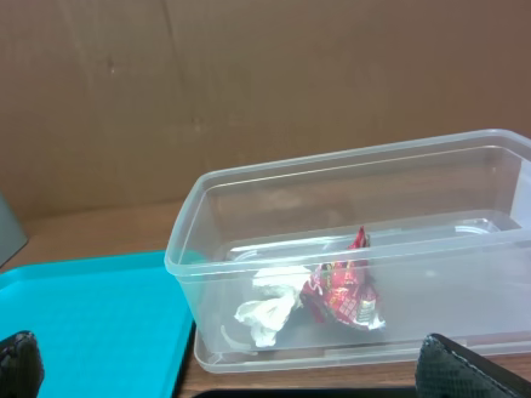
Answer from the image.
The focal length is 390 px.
Input: Fingertips to the red wrapper at (340, 296), what's the distance?
Output: 20.5 centimetres.
Input: how far ahead along the gripper direction is the teal tray at (102, 308)
Output: 27.3 centimetres.
Input: Lateral offset, tool tip to the teal tray at (102, 308)?
Output: Left by 13.8 centimetres.
